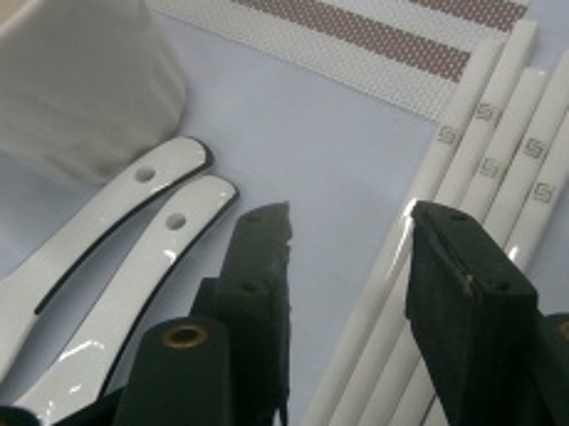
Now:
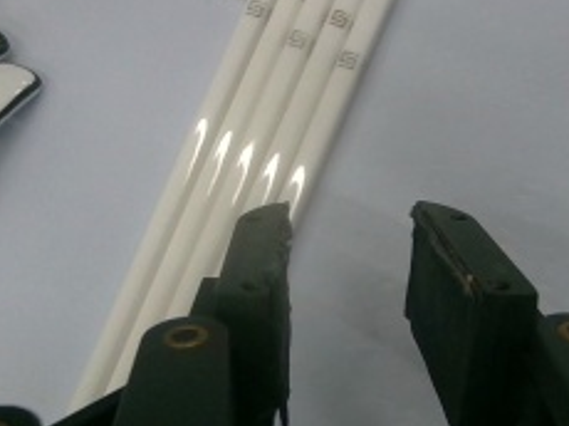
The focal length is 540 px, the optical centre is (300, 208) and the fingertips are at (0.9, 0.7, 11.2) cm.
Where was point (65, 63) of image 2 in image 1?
[262, 177]
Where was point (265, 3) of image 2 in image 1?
[457, 129]
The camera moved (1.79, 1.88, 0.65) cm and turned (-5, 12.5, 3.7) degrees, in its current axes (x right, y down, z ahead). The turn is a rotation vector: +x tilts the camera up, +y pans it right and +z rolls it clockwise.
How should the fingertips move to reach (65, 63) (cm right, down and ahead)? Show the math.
Same point in image 1: (262, 177)
Lens distortion: small
Without the rotation = (262, 177) rotated by (5, -12.5, -3.7) degrees = (135, 134)
Parallax in y = 134 - 63 = 71 px
Pixels from centre = 134 - 208 = -74 px
Depth = (focal length × move down - pixels from centre × move ahead) / parallax = (540 × 1.88 - (-74) × 0.65) / 71 = (1015.2 - (-48.1)) / 71 = 1063.3 / 71 = 15.0 cm
Right of the camera = (x - centre x) × depth / focal length = (65 - 300) × 15.0 / 540 = -6.5 cm
Down from the camera = (y - centre y) × depth / focal length = (63 - 208) × 15.0 / 540 = -4.0 cm
Offset = (right, down, depth) - fingertips = (-6.5, -4.0, 15.0) - (0.9, 0.7, 11.2) = (-7.4, -4.7, 3.8) cm
Between the fingers? no
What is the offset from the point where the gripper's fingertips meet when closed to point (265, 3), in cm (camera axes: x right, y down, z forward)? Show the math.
Same point in image 1: (457, 129)
Lens distortion: small
Without the rotation = (457, 129) rotated by (5, -12.5, -3.7) degrees = (330, 78)
Parallax in y = 78 - 3 = 75 px
Pixels from centre = 78 - 208 = -130 px
Depth = (focal length × move down - pixels from centre × move ahead) / parallax = (540 × 1.88 - (-130) × 0.65) / 75 = (1015.2 - (-84.5)) / 75 = 1099.7 / 75 = 14.7 cm
Right of the camera = (x - centre x) × depth / focal length = (265 - 300) × 14.7 / 540 = -1.0 cm
Down from the camera = (y - centre y) × depth / focal length = (3 - 208) × 14.7 / 540 = -5.6 cm
Offset = (right, down, depth) - fingertips = (-1.0, -5.6, 14.7) - (0.9, 0.7, 11.2) = (-1.9, -6.3, 3.5) cm
Between the fingers? no
